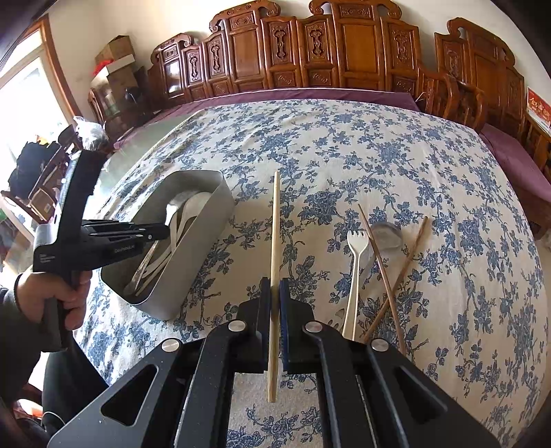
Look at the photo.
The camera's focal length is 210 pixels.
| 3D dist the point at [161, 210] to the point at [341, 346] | 331 mm |
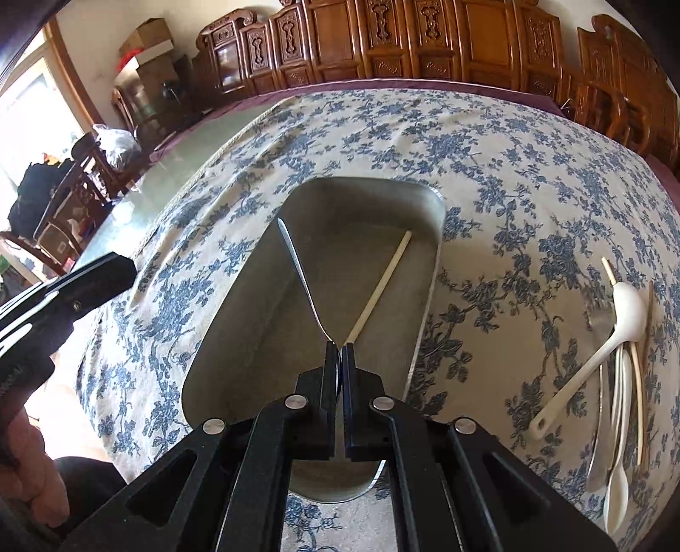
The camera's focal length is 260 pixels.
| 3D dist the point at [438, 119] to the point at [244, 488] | 470 mm |
